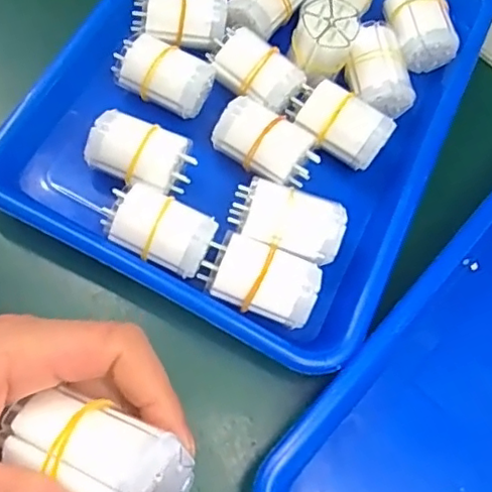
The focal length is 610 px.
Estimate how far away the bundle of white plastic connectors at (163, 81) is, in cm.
40.8
